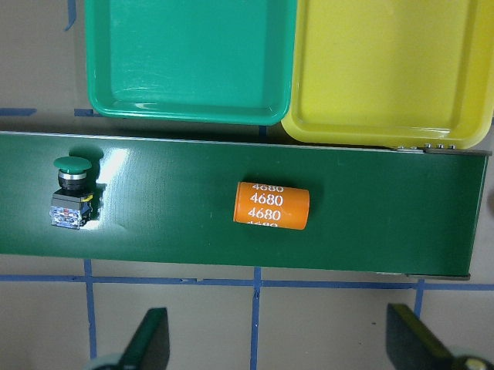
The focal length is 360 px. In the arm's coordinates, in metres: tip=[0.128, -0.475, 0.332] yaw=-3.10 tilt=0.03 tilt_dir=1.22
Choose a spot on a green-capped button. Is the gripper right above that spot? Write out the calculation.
Green-capped button: pixel (69, 165)
Spot straight below the gripper: (262, 207)
Offset right in the image ≈ -0.215 m
Offset up in the image ≈ 0.051 m
Image right, in the arm's axes = (cos(yaw), sin(yaw)) = (cos(-3.10), sin(-3.10)) = (-0.999, -0.042)
Image up, in the arm's axes = (-sin(yaw), cos(yaw)) = (0.042, -0.999)
Move = offset right × image right + offset up × image up = -0.215 × (-0.999, -0.042) + 0.051 × (0.042, -0.999) = (0.217, -0.042) m
New position = tip + move = (0.128, -0.475) + (0.217, -0.042) = (0.345, -0.517) m
Length of the move = √(0.217² + (-0.042)²) = 0.221 m
Lined up (within 0.02 m)? 0.221 ≥ 0.02, so no
